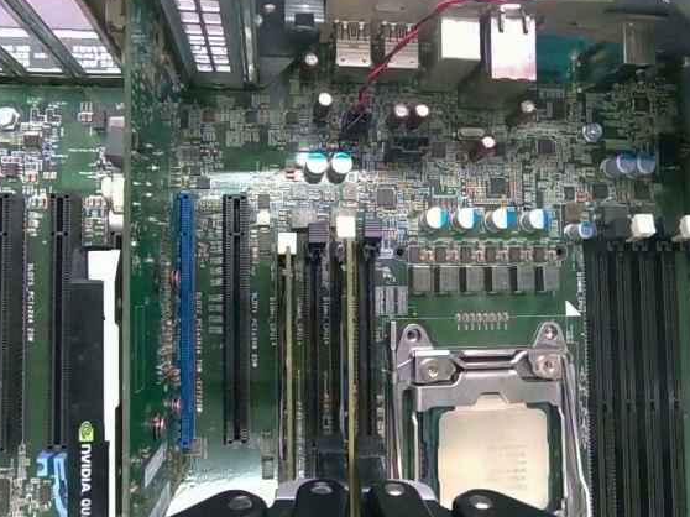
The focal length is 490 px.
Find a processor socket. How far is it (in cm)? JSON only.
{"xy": [494, 434], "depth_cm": 18.4}
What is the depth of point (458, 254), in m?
0.193
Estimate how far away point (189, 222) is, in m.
0.177
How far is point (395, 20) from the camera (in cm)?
17.6
